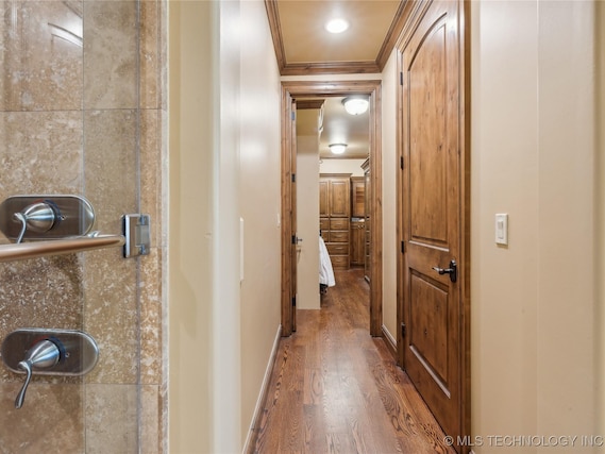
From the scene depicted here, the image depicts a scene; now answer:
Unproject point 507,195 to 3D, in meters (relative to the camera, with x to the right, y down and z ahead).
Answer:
(0.78, -0.12, 1.17)

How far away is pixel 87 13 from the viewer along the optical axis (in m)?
0.60

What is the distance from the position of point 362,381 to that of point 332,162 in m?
6.06

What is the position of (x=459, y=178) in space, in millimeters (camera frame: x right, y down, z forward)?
(747, -232, 1457)

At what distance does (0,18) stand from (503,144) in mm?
1497

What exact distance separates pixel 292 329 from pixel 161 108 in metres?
2.77

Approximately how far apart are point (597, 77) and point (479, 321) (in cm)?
101

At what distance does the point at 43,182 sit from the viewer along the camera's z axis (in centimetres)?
58

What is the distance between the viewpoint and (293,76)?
2987 mm

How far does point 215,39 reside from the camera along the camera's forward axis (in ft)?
2.23

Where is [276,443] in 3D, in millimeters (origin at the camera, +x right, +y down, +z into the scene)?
(-131, 1108, 1550)

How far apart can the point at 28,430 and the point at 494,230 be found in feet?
5.02

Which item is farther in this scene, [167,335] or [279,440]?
[279,440]

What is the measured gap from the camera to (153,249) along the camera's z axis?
2.05 feet

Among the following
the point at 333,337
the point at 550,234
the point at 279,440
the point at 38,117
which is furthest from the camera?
the point at 333,337

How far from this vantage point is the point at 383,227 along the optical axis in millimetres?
2919

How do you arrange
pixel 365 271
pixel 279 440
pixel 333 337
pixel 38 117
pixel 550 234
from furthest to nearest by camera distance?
pixel 365 271, pixel 333 337, pixel 279 440, pixel 550 234, pixel 38 117

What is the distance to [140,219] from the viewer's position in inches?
24.5

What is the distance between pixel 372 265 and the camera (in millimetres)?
3023

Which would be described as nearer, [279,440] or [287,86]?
[279,440]

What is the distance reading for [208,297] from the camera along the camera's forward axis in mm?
690

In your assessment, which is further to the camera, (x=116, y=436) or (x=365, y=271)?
(x=365, y=271)

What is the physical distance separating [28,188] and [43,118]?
0.14 metres
